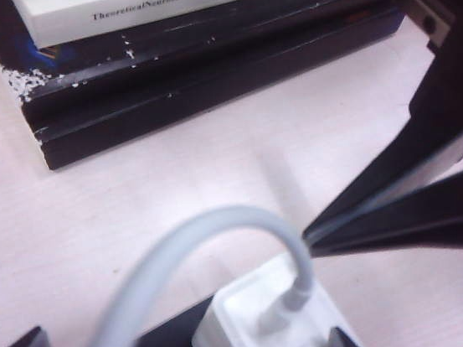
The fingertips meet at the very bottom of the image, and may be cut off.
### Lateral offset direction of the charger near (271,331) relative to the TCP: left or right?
Right.

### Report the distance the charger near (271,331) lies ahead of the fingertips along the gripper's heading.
0.3 in.

